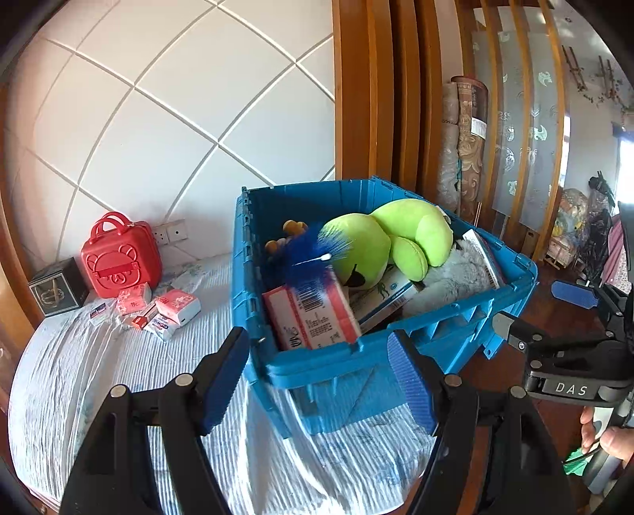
I need to know which of the bedding near (119,357) and the blue crate near (329,365) is farther from the camera.
Answer: the bedding
How far is the bedding near (119,357) from the point at (495,107), in cm? Roughly is fine.
Answer: ~192 centimeters
how far away is the red-and-white box near (313,317) from the camera in this shot
[cm] Roughly is fine.
Answer: ~25 centimeters
What depth would a depth sensor at the camera report for the red bear case near (119,254), in cm? Roughly is fine.
Answer: ~59 centimeters
Under 40 centimeters from the camera, the blue feather duster near (313,254)? Return a boolean.
Answer: true
Judging by depth only, is the green plush near (380,242) nearer to the viewer than the point at (250,119)? Return a boolean.
Answer: true
